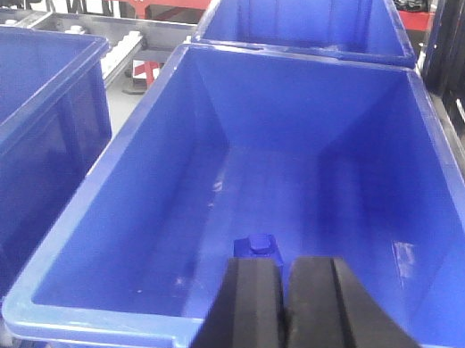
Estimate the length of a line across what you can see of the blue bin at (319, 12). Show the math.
Physical size ≈ 34.8 cm
Edges: (212, 0), (401, 22)
Apparent size = sqrt((401 - 212)^2 + (22 - 0)^2) = 190 px
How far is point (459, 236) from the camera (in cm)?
39.4
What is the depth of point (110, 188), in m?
0.41
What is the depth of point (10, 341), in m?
0.42
